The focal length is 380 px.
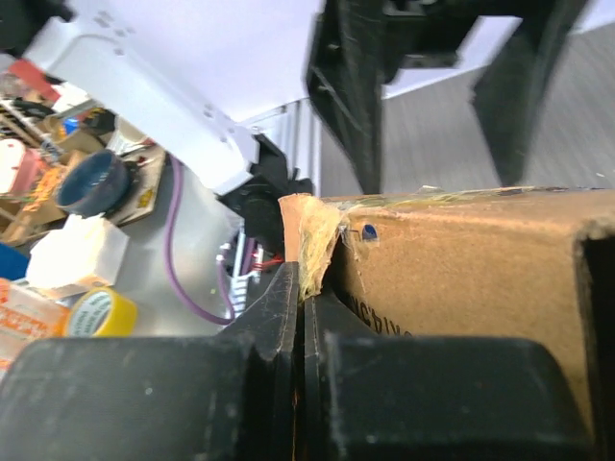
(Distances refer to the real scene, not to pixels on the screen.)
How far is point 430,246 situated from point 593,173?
0.424 m

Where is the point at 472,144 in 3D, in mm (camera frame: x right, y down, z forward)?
(209, -109, 479)

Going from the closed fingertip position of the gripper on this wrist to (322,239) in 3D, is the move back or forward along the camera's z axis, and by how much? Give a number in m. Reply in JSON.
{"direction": "back", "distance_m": 0.040}

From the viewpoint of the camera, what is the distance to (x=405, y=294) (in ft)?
0.275

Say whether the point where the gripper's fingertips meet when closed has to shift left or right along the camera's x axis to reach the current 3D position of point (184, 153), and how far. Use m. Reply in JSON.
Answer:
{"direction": "left", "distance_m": 0.116}

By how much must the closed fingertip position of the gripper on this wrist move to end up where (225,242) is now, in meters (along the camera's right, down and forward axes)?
(-0.122, 0.001, 0.414)

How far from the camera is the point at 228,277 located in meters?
0.523

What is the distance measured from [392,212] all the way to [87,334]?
1.924 feet

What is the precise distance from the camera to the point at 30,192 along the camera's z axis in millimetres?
2555

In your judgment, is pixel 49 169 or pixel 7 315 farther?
pixel 49 169

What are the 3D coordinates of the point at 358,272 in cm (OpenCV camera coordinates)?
(1.4, 1.2, 10.3)

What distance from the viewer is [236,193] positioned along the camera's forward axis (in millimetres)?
395

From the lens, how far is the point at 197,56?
2.031ft

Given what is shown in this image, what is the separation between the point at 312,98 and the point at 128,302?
1.511ft

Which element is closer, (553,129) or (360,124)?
(360,124)

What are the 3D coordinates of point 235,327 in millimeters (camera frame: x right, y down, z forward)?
(-16, 22, 84)

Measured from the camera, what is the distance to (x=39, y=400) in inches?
1.18

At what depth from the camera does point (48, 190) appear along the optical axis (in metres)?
2.583

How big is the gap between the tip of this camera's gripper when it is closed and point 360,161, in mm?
78

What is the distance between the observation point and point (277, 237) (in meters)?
0.451

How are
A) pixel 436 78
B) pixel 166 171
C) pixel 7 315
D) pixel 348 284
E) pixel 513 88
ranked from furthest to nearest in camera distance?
pixel 166 171 → pixel 436 78 → pixel 7 315 → pixel 513 88 → pixel 348 284

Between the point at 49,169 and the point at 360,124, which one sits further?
the point at 49,169

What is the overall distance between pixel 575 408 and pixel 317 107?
0.713 feet

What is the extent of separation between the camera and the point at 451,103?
0.536 metres

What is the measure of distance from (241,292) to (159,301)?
0.146 metres

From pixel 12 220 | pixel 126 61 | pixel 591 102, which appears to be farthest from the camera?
pixel 12 220

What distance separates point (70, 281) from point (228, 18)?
475 millimetres
